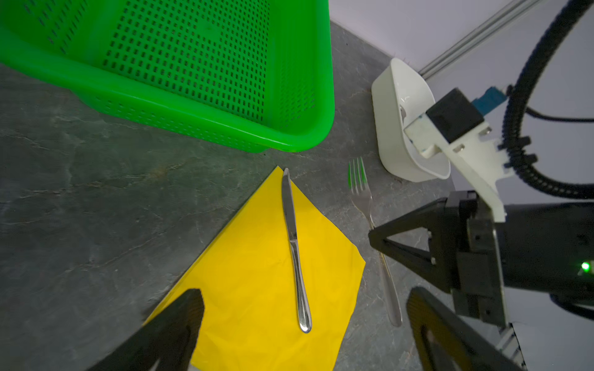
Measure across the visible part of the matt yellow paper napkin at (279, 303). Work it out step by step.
Actual size ≈ 19.6 cm
Edges: (210, 244), (337, 353)
Size in pixels = √((337 - 210)² + (353 - 244)²) = 167 px
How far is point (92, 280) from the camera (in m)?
0.17
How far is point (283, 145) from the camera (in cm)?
18.2
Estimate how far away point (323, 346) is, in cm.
24.8
